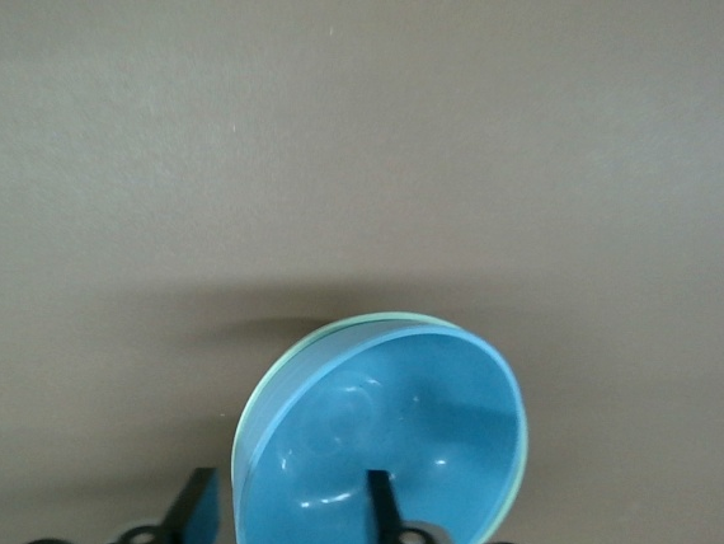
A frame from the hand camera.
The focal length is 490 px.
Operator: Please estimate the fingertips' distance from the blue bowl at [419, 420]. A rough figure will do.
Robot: 0.09 meters.
